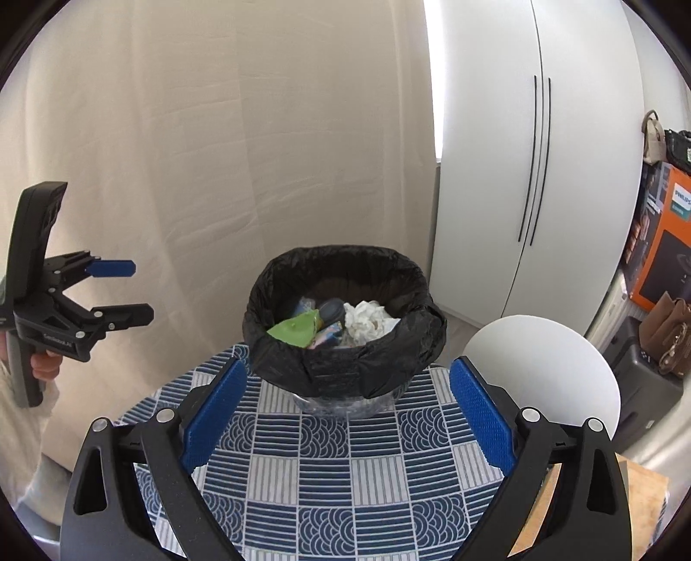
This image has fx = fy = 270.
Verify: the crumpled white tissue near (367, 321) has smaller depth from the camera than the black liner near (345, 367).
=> no
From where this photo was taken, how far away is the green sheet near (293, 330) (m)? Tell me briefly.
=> The distance from the camera to the green sheet near (293, 330) is 0.348 meters.
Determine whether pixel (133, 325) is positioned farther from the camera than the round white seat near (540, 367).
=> no
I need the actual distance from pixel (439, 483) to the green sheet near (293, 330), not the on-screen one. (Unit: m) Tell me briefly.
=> Between pixel (439, 483) and the green sheet near (293, 330), the distance is 0.296 meters.
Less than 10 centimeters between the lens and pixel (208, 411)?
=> yes
